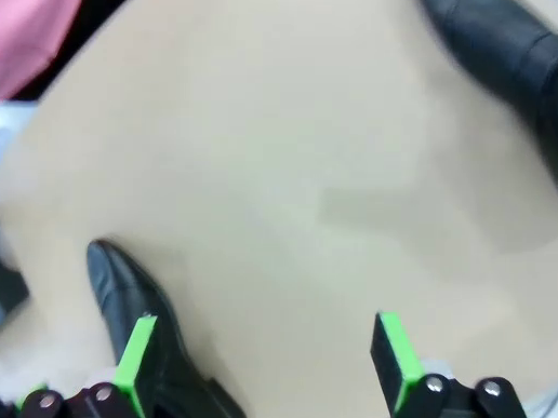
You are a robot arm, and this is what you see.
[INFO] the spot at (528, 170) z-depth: 29.5 cm
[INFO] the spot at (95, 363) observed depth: 45.6 cm
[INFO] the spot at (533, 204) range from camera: 29.6 cm
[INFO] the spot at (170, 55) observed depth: 38.0 cm
